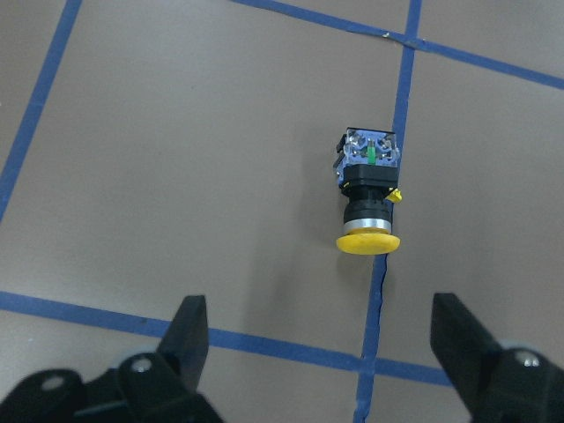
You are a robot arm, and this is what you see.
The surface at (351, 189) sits 26.0 cm from the camera.
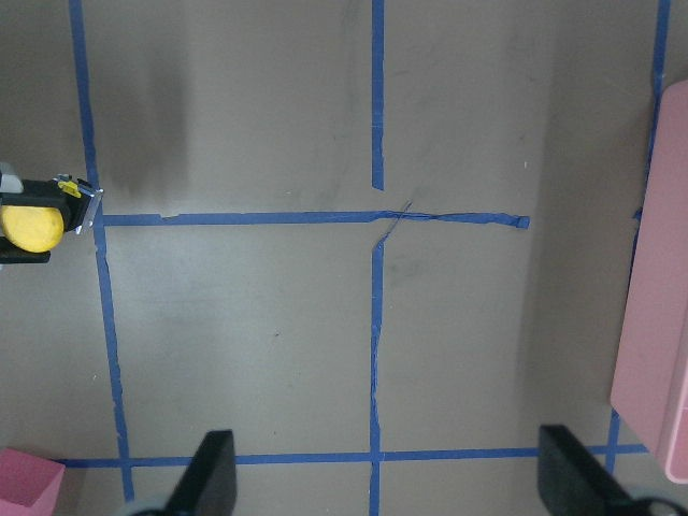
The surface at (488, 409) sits 48.3 cm from the camera.
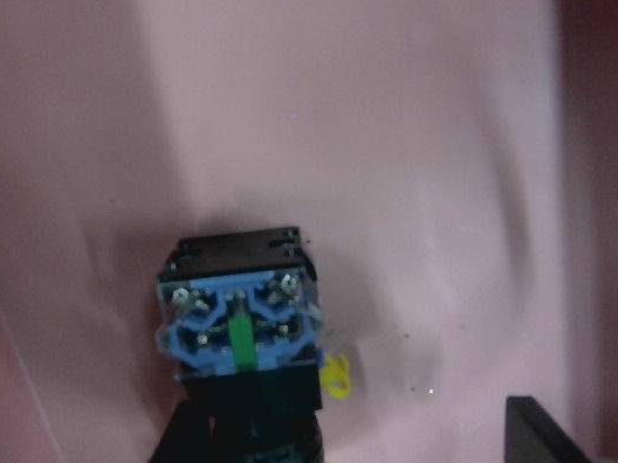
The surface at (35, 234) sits 13.9 cm from the camera.
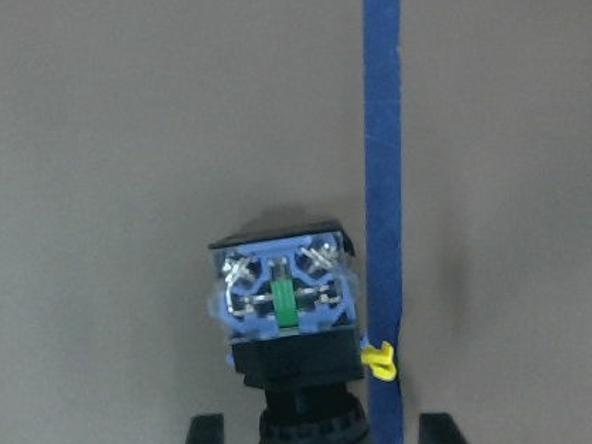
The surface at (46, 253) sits 18.9 cm from the camera.
